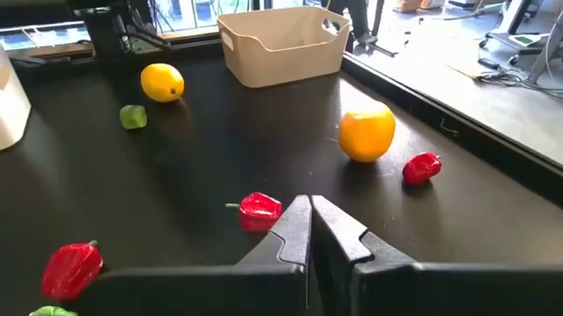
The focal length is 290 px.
Query: For someone standing across from the camera and looking straight back at it, is the round yellow-orange fruit at column 161, row 75 to the left or right of the small red pepper at column 259, row 207?
Result: right
Query: If the image were rotated 90 degrees counterclockwise, would the round yellow-orange fruit at column 161, row 75 be above or below the small red pepper at column 259, row 207?
Result: below
